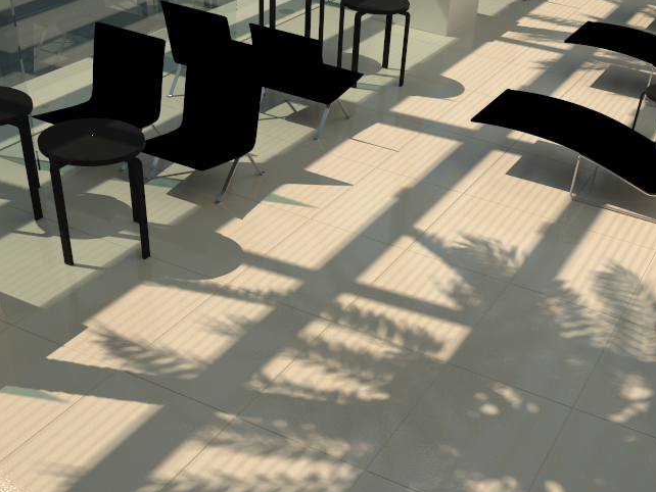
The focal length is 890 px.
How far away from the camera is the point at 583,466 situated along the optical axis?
4735 millimetres

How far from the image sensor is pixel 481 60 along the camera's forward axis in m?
10.5

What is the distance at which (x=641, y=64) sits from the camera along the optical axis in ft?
35.4

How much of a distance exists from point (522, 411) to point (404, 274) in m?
1.61

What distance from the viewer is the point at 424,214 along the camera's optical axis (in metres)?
7.22

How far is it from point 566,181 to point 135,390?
176 inches

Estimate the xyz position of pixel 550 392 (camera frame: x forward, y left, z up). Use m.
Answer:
(5.30, -1.35, -0.88)

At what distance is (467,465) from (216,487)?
53.4 inches

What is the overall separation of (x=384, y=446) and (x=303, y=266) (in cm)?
193

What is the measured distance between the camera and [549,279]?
647 centimetres

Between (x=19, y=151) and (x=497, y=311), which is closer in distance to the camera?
(x=497, y=311)

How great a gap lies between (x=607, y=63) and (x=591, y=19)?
67.9 inches

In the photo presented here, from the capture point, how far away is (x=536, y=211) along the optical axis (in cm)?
738

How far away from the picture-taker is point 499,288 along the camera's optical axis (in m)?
6.32

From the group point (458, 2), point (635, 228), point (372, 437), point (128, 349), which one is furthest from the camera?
point (458, 2)

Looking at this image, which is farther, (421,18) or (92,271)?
(421,18)

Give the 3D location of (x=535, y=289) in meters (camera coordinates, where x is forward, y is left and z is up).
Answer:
(6.33, -1.48, -0.30)

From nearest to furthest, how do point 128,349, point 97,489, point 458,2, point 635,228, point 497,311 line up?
point 97,489
point 128,349
point 497,311
point 635,228
point 458,2

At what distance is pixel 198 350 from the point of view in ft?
18.0

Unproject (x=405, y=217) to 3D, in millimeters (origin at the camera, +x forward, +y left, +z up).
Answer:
(7155, -610, 213)

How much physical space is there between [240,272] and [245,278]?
89 millimetres

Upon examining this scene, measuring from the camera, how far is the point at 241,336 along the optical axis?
565 cm

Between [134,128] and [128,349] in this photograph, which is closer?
[128,349]
